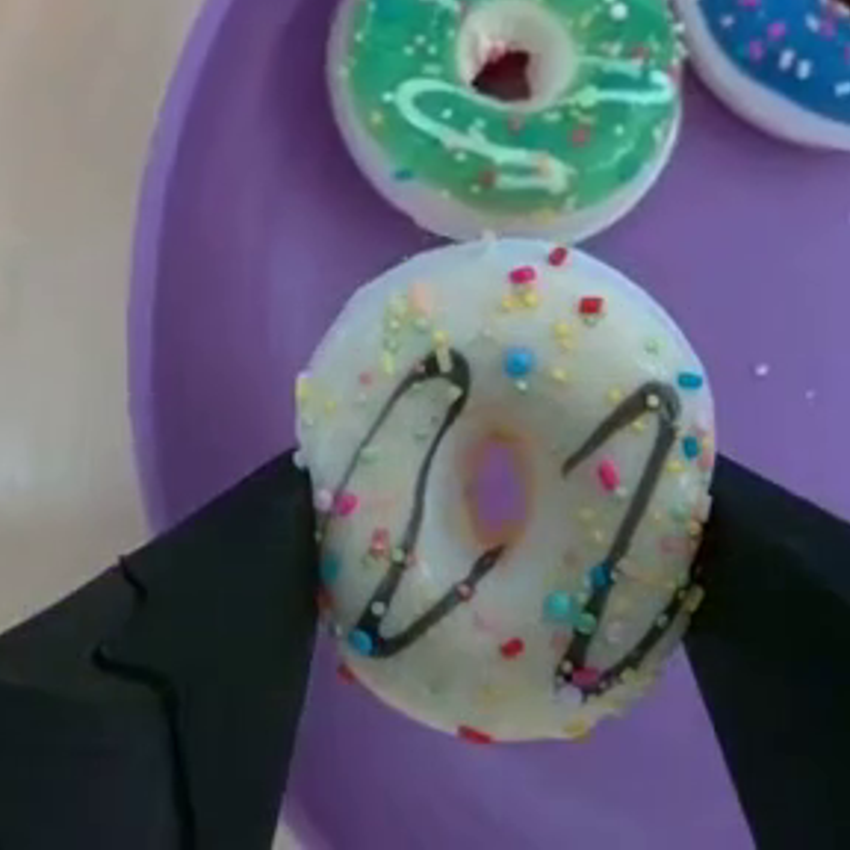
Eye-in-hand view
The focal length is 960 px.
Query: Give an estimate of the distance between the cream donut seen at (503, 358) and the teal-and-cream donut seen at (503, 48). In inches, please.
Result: 2.3 in.
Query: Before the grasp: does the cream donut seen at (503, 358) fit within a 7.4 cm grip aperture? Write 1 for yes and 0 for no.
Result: 1
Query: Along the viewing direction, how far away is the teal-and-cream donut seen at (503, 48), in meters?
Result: 0.132 m.
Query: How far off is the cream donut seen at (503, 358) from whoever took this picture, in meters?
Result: 0.090 m.
